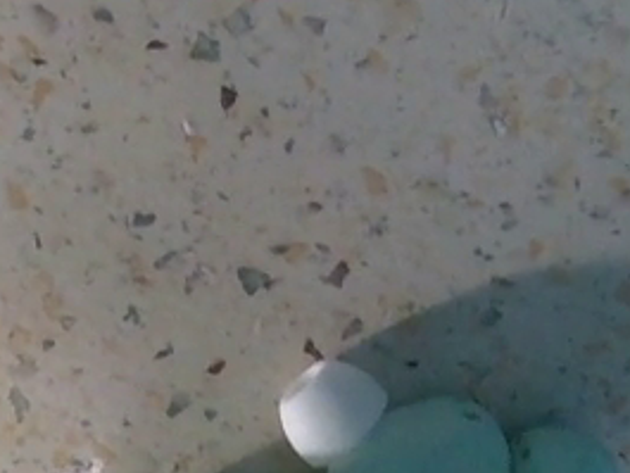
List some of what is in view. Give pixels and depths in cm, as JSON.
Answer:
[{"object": "earbuds", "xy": [421, 471], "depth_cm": 10.6}]

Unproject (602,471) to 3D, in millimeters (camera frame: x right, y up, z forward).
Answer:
(34, -28, 113)

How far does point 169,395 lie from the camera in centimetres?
11.2

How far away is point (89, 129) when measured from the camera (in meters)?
0.104

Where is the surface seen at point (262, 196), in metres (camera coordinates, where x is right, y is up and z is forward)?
(-0.006, 0.004, 0.108)

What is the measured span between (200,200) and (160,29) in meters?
0.019

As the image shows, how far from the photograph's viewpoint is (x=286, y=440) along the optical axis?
11.6 centimetres

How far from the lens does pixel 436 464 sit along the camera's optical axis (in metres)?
0.106

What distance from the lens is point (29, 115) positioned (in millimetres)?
102

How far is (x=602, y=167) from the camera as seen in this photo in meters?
0.113

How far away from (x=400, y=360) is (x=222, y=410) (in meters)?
0.023

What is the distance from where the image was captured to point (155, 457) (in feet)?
0.373

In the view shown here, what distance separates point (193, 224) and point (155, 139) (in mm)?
11

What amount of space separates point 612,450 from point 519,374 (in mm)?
17

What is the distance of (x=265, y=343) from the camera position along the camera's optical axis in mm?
112
